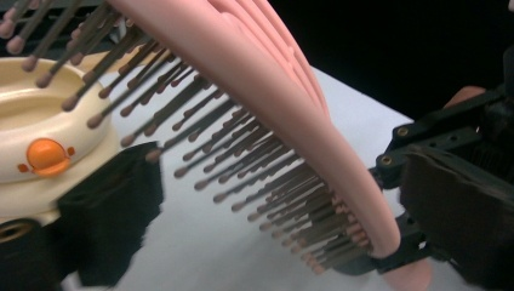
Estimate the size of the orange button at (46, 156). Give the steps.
True size ≈ 2.1 cm
Edges: (38, 139), (56, 174)
Size in the image = sqrt((56 - 38)^2 + (174 - 139)^2) = 39 px
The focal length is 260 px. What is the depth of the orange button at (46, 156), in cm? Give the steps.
Distance from the camera = focal length * true size / size in the image = 260 * 2.1 / 39 = 14.0 cm
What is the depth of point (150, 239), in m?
0.206
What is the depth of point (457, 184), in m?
0.071
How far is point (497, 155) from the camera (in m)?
0.121
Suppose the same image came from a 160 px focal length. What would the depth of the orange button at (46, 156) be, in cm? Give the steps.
Distance from the camera = focal length * true size / size in the image = 160 * 2.1 / 39 = 8.6 cm
